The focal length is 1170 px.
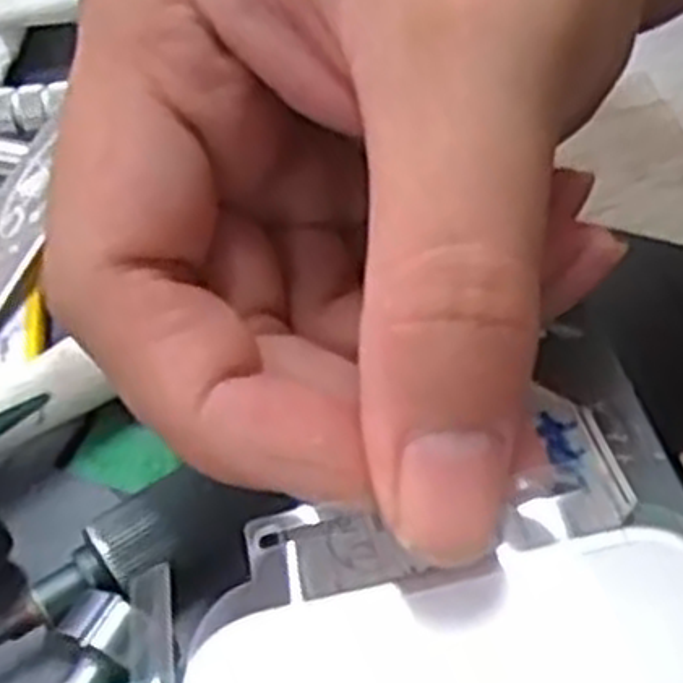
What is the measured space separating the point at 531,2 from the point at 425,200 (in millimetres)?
29

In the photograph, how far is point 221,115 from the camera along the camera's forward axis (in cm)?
16.7

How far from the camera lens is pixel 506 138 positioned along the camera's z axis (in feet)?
0.487

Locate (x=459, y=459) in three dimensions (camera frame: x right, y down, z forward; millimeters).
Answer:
(16, 15, 152)

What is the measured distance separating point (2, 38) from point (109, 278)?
0.460 feet

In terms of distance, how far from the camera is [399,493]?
15.3 centimetres

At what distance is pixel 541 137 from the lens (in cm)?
15.1

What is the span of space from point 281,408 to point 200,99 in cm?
4.4

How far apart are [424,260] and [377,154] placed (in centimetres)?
1.7

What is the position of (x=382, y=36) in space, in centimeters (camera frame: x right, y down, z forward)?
(0.6, -4.1, 15.5)

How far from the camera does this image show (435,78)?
0.149 meters

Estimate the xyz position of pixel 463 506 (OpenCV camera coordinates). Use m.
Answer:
(0.016, 0.022, 0.152)

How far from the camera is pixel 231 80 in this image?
165mm

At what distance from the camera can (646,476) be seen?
203mm

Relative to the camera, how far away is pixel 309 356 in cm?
17.9

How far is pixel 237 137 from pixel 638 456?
0.091 m

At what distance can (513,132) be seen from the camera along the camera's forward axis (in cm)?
14.9
